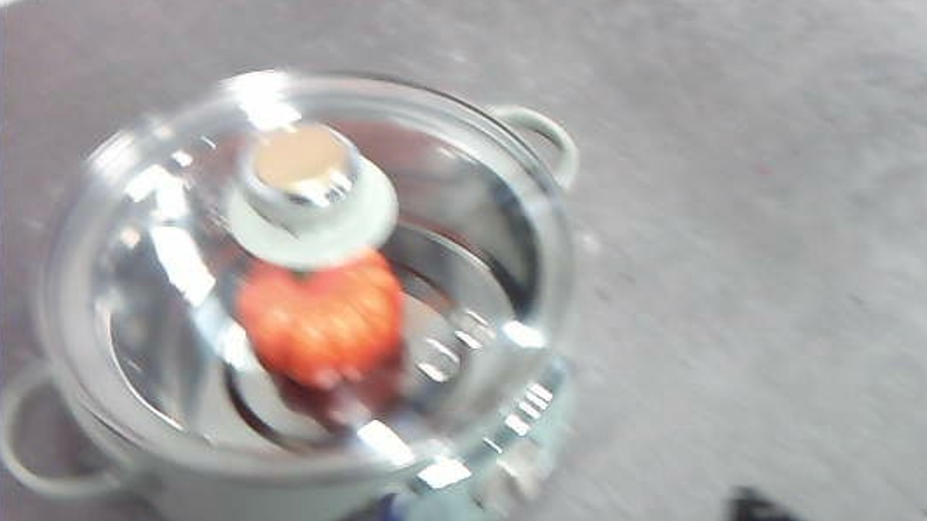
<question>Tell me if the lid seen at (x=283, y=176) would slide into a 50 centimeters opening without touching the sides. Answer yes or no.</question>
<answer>Yes.</answer>
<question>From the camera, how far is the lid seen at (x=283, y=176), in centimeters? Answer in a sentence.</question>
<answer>From the lens, the lid seen at (x=283, y=176) is about 32.6 centimeters away.</answer>
